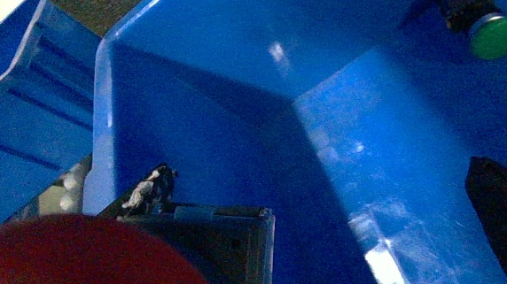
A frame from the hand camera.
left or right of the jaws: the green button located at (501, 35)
right

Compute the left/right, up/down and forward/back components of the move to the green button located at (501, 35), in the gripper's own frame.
right: 5.4in, down: 0.9in and forward: 6.2in

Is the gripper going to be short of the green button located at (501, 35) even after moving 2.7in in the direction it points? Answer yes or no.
yes

